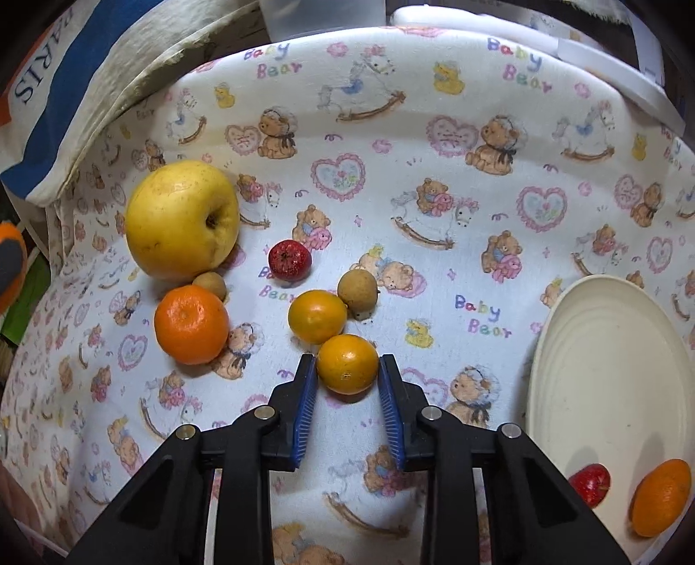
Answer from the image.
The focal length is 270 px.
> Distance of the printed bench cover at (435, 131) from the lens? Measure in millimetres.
119
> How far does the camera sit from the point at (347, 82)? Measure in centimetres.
11
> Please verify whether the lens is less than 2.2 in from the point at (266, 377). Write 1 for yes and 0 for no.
0
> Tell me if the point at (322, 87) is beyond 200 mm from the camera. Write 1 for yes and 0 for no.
0
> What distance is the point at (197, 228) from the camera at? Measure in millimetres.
139
